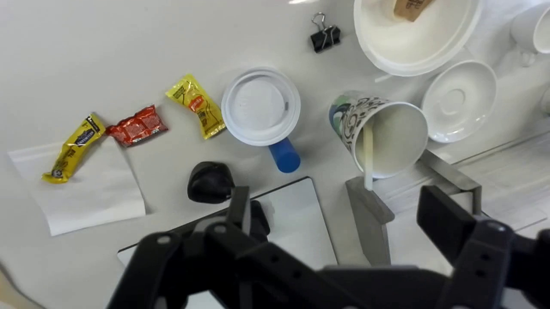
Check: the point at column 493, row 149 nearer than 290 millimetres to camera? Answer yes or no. no
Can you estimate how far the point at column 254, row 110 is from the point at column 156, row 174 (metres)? It's about 0.154 metres.
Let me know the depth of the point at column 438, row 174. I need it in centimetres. The depth is 45.1 centimetres.
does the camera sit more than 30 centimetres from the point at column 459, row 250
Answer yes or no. no
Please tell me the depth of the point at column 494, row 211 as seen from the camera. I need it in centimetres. The point at column 494, row 211 sits about 43.5 centimetres away.
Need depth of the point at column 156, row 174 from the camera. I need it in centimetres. Around 41.1 centimetres.
